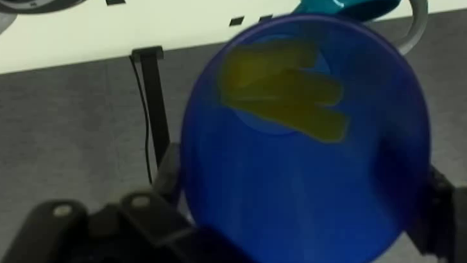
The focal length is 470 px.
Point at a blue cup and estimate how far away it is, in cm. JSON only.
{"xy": [306, 191], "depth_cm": 16.0}
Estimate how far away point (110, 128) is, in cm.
116.3
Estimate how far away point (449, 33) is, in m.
1.26
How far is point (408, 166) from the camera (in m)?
0.14
